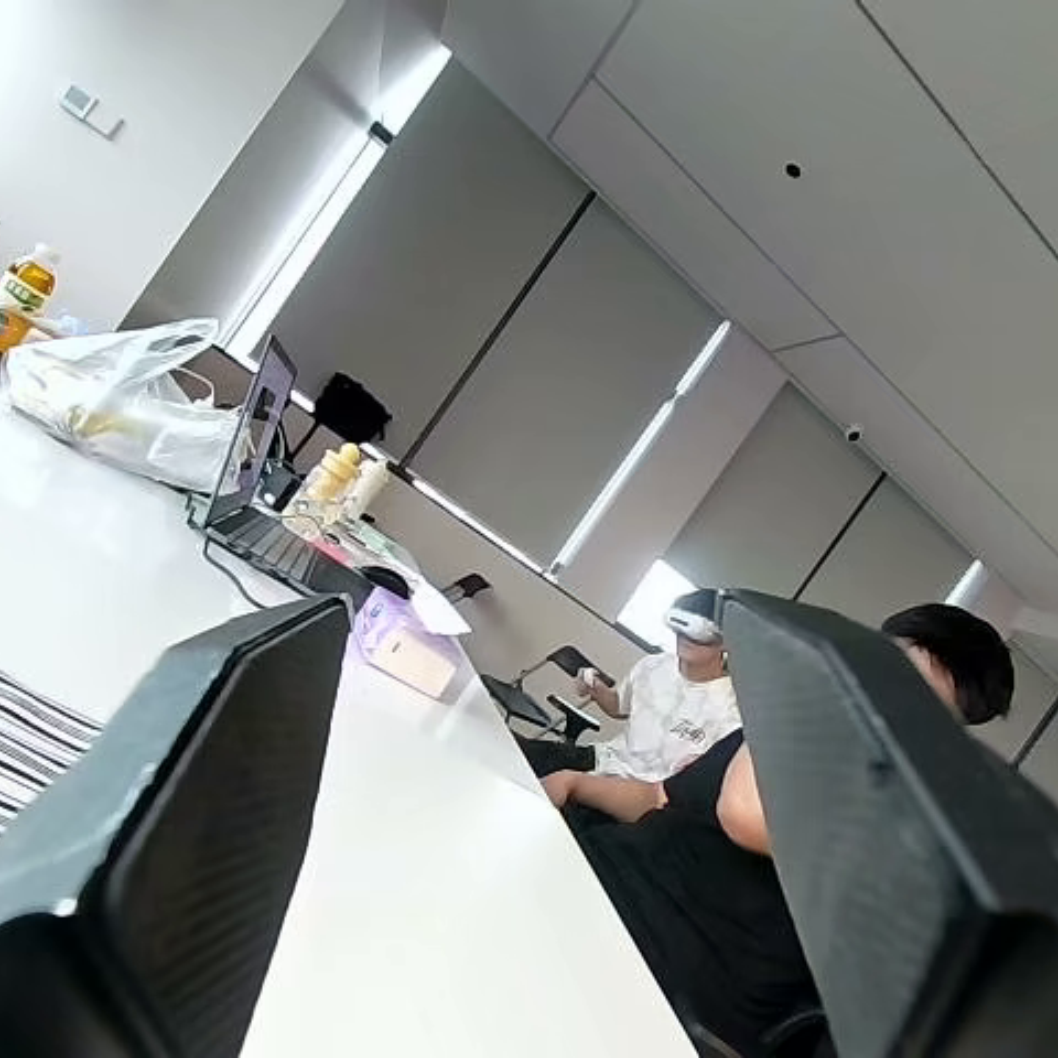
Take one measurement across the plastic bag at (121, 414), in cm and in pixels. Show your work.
Actual span ≈ 15.9 cm
Edges: (110, 333), (130, 471)
Span in the image = √((130 − 110)² + (471 − 333)²) = 139 px
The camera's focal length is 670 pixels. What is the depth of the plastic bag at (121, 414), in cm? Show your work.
Depth = focal length × actual span / span in the image = 670 × 15.9 / 139 = 76.6 cm
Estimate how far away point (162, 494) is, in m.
0.833
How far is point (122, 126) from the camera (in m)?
2.048
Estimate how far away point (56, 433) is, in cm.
77.2
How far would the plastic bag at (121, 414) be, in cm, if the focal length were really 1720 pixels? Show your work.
Depth = focal length × actual span / span in the image = 1720 × 15.9 / 139 = 196.7 cm
